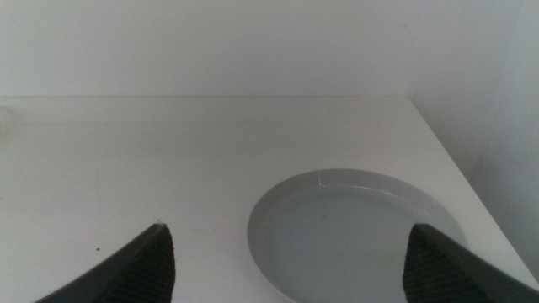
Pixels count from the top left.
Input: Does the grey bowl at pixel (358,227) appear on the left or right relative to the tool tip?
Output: My answer: right.
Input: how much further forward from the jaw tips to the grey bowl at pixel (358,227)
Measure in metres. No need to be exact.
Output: I'd say 0.21 m.
